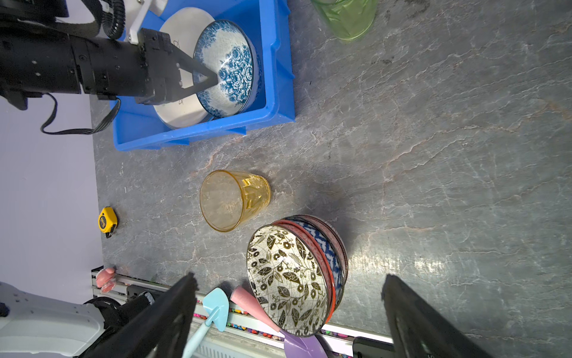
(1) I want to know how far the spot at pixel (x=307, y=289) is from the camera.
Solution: Its depth is about 25.8 cm.
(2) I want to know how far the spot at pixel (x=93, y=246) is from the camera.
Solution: Its depth is about 64.5 cm.
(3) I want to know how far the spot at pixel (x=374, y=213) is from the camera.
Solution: Its depth is about 28.3 cm.
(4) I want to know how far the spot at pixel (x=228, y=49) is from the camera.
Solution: Its depth is about 30.4 cm.
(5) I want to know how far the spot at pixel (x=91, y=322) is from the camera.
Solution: Its depth is about 36.8 cm.
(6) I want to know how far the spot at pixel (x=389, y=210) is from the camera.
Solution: Its depth is about 27.5 cm.
